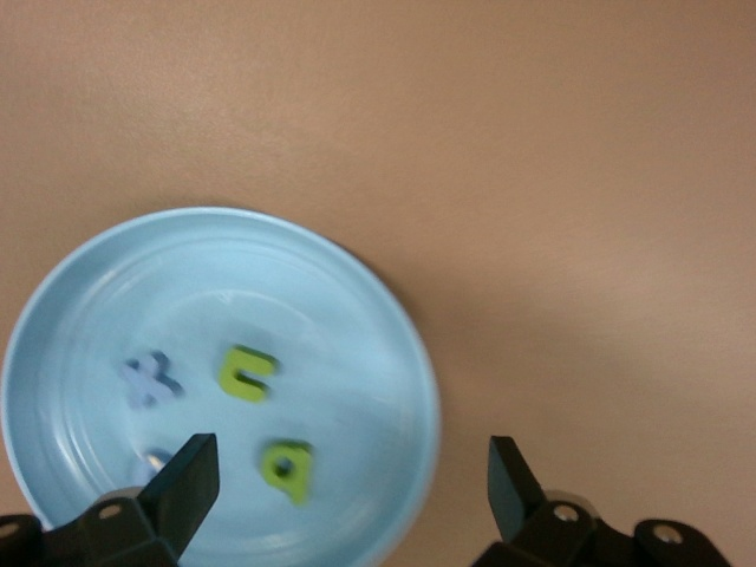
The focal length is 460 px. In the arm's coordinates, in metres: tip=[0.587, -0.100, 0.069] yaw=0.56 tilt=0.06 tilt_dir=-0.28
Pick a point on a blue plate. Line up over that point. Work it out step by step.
Blue plate: pixel (184, 284)
Going straight down, the gripper lands at: (356, 393)
Offset right in the picture: about -0.082 m
Offset up in the picture: about 0.058 m
Picture right, in the arm's axes = (cos(yaw), sin(yaw)) = (cos(0.56), sin(0.56)) = (0.847, 0.531)
Picture up, in the arm's axes = (-sin(yaw), cos(yaw)) = (-0.531, 0.847)
Move = offset right * picture right + offset up * picture up = -0.082 * (0.847, 0.531) + 0.058 * (-0.531, 0.847) = (-0.100, 0.006) m
Goal = tip + move = (0.587, -0.100) + (-0.100, 0.006) = (0.487, -0.094) m
Distance to move = sqrt((-0.100)^2 + 0.006^2) = 0.100 m
Lined up before moving (within 0.02 m)? 0.100 >= 0.02, so no
